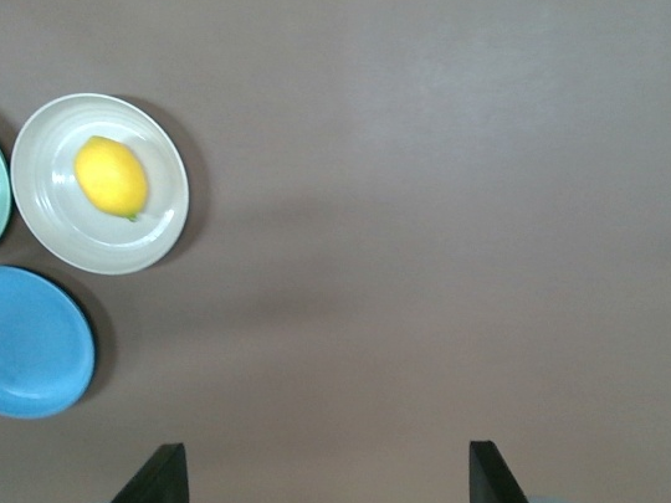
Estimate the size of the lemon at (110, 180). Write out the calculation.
Physical size ≈ 7.0 cm
Opposite edges: (97, 207), (127, 147)
Size in pixels = √((127 − 97)² + (207 − 147)²) = 67 px
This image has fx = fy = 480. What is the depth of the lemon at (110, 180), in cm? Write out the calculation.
Distance = focal length × physical size / size in pixels = 480 × 7.0 / 67 = 50.1 cm
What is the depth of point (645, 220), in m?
0.531
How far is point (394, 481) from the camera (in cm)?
61.7
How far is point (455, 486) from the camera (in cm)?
61.3
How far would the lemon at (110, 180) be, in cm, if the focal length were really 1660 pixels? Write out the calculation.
Distance = focal length × physical size / size in pixels = 1660 × 7.0 / 67 = 173.4 cm
